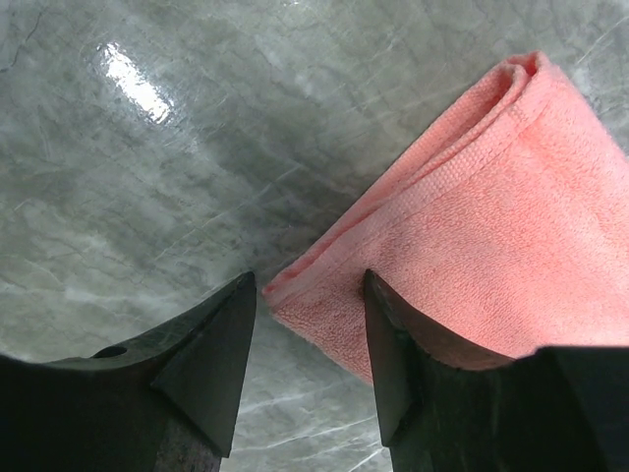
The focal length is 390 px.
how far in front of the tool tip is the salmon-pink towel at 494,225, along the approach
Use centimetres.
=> roughly 1.4 centimetres
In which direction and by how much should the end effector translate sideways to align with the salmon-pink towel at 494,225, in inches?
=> 2.7 inches to the right
